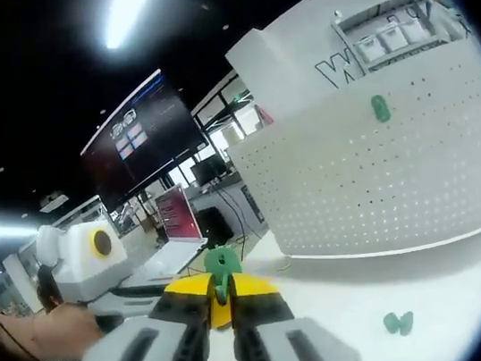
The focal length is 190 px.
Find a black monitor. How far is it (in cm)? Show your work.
Pixel: (212, 167)
Opposite edges: (196, 176), (223, 161)
Span in the image = sqrt((223 - 196)**2 + (176 - 161)**2) = 31 px
Actual span ~ 52.4 cm
Distance from the camera = focal length * actual span / span in the image = 190 * 52.4 / 31 = 321.2 cm
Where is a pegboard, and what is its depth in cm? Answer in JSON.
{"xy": [343, 182], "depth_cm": 30.8}
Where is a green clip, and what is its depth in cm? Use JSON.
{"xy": [222, 263], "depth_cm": 12.6}
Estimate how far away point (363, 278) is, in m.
0.282
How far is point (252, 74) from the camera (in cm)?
253.1
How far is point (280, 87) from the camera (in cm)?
236.9
